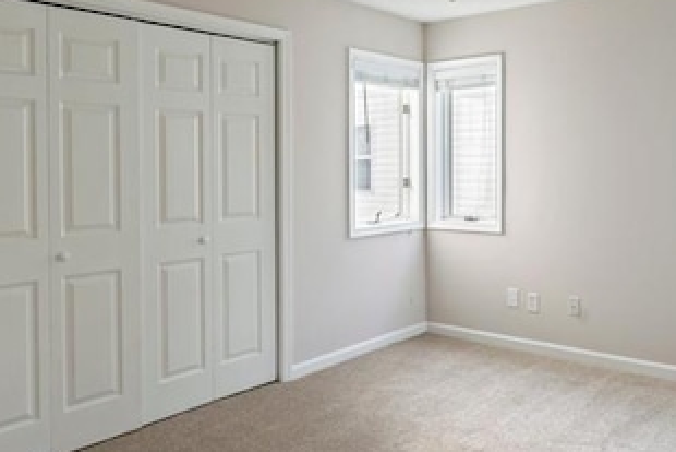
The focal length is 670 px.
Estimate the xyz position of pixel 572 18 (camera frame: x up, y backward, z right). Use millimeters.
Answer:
(1399, -4236, 1573)

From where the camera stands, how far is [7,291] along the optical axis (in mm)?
3330

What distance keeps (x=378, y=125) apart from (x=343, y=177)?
22.8 inches

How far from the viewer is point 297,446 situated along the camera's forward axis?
11.3 feet

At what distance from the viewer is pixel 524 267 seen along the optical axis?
469cm

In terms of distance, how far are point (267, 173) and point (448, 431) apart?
6.05 ft

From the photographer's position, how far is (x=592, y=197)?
425 centimetres

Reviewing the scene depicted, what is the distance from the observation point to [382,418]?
371 cm

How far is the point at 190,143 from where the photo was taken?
389 cm

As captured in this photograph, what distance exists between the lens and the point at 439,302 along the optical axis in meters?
5.28

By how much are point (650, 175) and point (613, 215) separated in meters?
0.37

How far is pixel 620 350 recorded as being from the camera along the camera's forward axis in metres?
4.20

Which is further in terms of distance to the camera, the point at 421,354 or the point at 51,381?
the point at 421,354

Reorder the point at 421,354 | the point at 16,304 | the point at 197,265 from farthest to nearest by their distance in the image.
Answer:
the point at 421,354
the point at 197,265
the point at 16,304

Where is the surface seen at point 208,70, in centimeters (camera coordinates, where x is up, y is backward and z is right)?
(87, -391, -69)

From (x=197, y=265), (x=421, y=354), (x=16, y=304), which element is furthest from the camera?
(x=421, y=354)

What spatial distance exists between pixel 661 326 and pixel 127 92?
333 cm

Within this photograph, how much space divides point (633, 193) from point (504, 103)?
118 cm

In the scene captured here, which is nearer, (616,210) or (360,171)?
(616,210)

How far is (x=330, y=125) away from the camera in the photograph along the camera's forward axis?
4.56m

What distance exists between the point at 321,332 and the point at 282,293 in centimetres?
45

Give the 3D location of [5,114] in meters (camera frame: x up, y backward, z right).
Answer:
(0.50, -3.25, -1.40)

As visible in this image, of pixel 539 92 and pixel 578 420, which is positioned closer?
pixel 578 420
